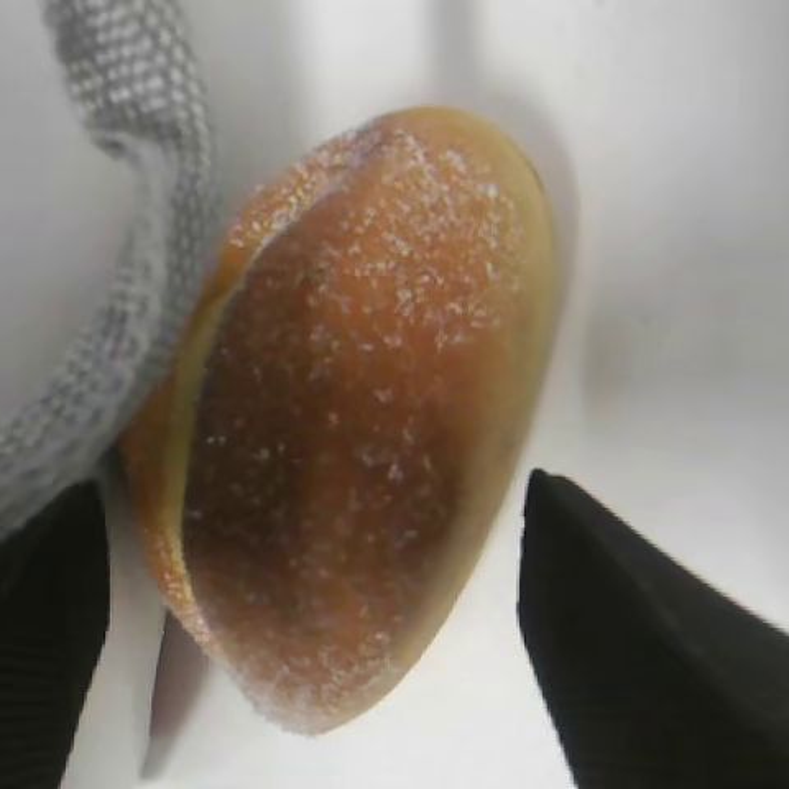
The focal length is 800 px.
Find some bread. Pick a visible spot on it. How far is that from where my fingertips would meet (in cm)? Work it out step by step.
Where the fingertips would meet: at (311, 533), depth ~ 12.1 cm
Bread: at (349, 411), depth ~ 11.0 cm
Forward = object depth - fingertip depth = 11.0 - 12.1 = -1.1 cm
Right of the fingertips ~ 0.5 cm
Down from the fingertips ~ -1.9 cm
Straight-line distance = sqrt(forward**2 + right**2 + down**2) = sqrt((-1.1)**2 + 0.5**2 + (-1.9)**2) = 2.3 cm
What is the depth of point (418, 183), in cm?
12.0
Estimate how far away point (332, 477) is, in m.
0.11
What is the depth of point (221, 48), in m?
0.20
